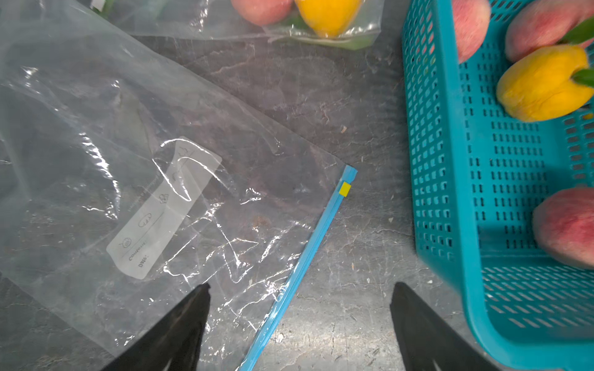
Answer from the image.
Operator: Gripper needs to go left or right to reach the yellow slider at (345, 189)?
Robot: right
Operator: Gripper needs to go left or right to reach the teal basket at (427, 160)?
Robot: right
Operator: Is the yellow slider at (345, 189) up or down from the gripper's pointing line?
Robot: down
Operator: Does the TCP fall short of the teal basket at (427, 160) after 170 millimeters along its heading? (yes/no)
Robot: no
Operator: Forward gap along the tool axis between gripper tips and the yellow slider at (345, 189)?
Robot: 141 millimeters
